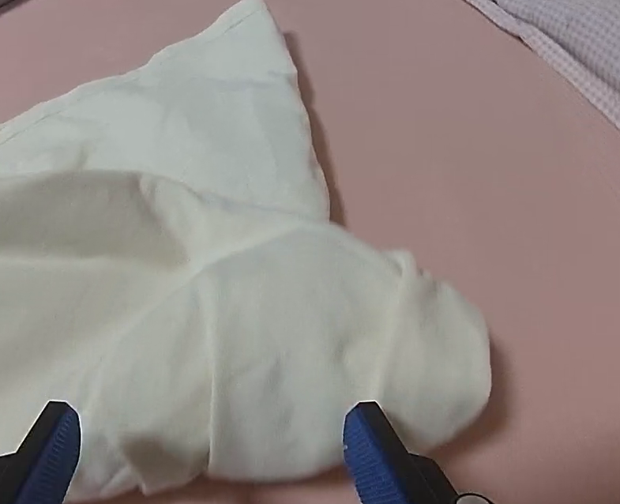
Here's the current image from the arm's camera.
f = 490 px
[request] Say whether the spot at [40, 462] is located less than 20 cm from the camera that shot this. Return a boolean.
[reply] True
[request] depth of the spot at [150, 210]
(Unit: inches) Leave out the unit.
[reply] 6.9
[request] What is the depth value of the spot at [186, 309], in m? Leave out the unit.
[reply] 0.147
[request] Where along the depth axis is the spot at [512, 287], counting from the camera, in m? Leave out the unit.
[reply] 0.189
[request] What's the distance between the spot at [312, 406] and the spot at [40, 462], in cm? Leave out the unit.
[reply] 8.2
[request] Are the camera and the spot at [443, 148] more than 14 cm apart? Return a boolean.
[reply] True
